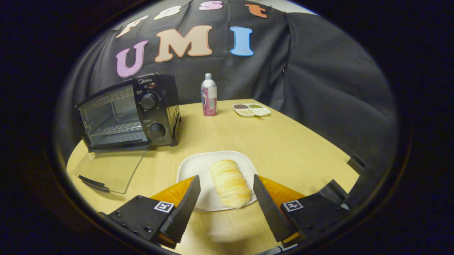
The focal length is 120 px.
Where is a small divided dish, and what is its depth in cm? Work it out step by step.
Location: (253, 110)
Opposite edges: (234, 110), (270, 110)
Apparent span = 270 - 234 = 36 px
Actual span ~ 16.3 cm
Depth = focal length * actual span / apparent span = 120 * 16.3 / 36 = 54.3 cm
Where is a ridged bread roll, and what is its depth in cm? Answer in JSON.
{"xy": [229, 182], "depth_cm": 15.9}
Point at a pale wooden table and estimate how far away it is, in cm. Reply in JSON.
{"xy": [283, 141], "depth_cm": 32.3}
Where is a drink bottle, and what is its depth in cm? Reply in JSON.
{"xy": [209, 95], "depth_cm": 43.0}
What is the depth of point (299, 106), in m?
0.691
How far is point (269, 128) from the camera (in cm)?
39.0
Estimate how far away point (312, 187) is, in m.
0.166
